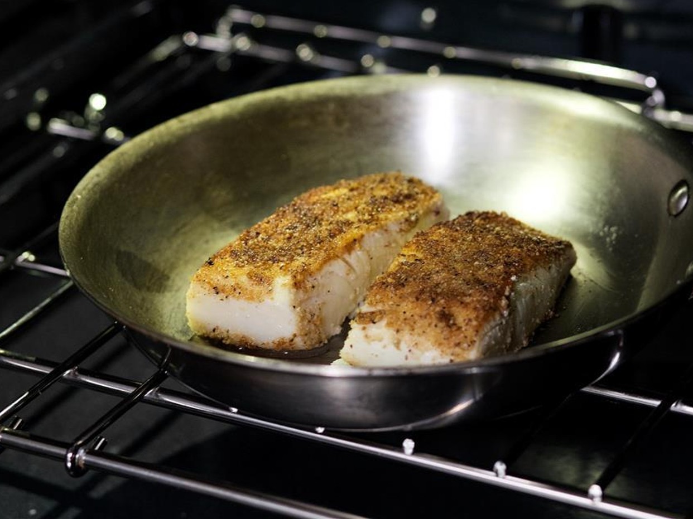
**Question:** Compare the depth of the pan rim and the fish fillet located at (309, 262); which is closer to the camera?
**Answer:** The pan rim

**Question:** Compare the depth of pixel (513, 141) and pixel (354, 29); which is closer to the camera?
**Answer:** Pixel (513, 141)

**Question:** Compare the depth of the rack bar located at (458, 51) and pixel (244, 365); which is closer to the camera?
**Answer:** Pixel (244, 365)

